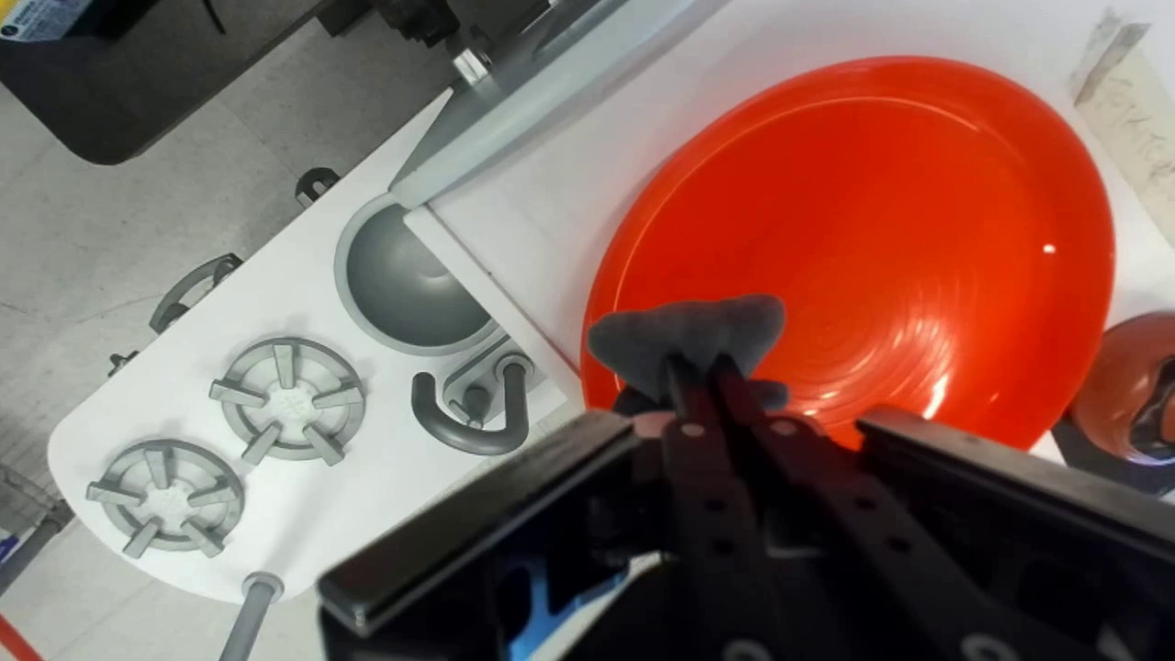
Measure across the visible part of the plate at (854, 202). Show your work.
True size ≈ 16.2 cm
Opposite edges: (631, 208), (1110, 290)
Size in the image = √((1110 - 631)² + (290 - 208)²) = 486 px
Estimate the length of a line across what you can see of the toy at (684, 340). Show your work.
True size ≈ 4.9 cm
Opposite edges: (612, 369), (782, 303)
Size in the image = √((782 - 612)² + (369 - 303)²) = 182 px
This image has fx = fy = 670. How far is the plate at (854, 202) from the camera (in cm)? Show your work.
Depth = focal length × true size / size in the image = 670 × 16.2 / 486 = 22.3 cm
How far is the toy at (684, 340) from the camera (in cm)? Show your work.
Depth = focal length × true size / size in the image = 670 × 4.9 / 182 = 18.0 cm
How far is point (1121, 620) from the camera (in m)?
0.091
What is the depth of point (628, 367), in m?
0.179
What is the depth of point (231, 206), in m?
0.979
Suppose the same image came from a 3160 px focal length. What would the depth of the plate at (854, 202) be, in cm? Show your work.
Depth = focal length × true size / size in the image = 3160 × 16.2 / 486 = 105.3 cm
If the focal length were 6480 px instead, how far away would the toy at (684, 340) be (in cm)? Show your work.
Depth = focal length × true size / size in the image = 6480 × 4.9 / 182 = 174.5 cm
